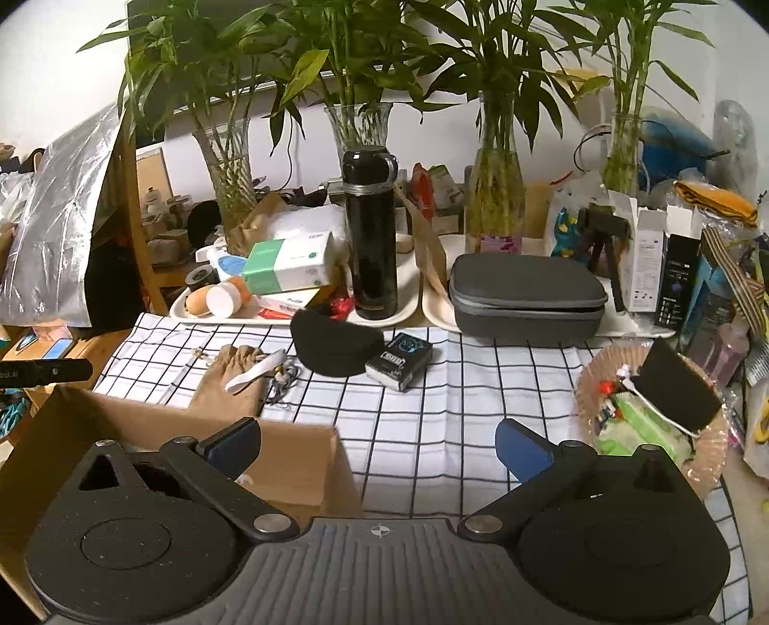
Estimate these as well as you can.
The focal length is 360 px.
[request] I'm about to grab the black half-round sponge at pixel (332, 348). How wide is it in cm? Answer in a sentence.
[reply] The width across the black half-round sponge at pixel (332, 348) works out to 7.1 centimeters.
[request] In this picture, how far from the camera is the white tray at pixel (615, 326) in cm? Answer in a sentence.
[reply] The estimated depth of the white tray at pixel (615, 326) from the camera is 46.6 centimeters.
[request] depth of the grey zip case at pixel (511, 298)
Use cm. Answer in a sentence.
[reply] The range from the camera to the grey zip case at pixel (511, 298) is 41.0 centimeters.
[request] I'd like to know the distance between the black half-round sponge at pixel (332, 348) and the grey zip case at pixel (511, 298). Use cm. Answer in a sentence.
[reply] The 3D distance between the black half-round sponge at pixel (332, 348) and the grey zip case at pixel (511, 298) comes to 22.3 centimeters.
